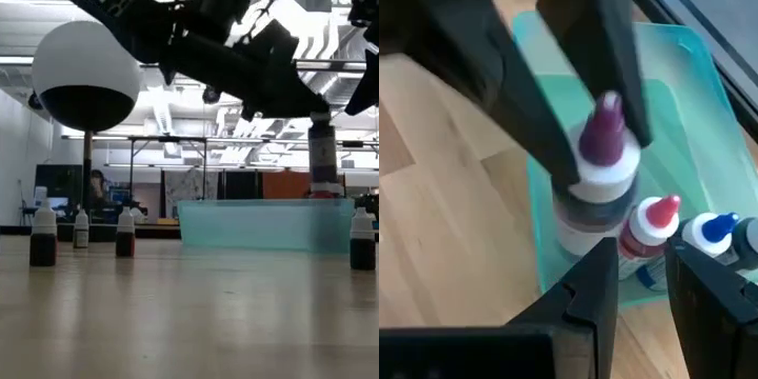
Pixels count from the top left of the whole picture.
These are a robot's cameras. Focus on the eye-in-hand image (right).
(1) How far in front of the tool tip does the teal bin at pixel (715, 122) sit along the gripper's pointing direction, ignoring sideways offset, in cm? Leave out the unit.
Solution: 30.3
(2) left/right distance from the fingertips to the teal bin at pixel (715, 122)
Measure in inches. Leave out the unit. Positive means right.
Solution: 4.1
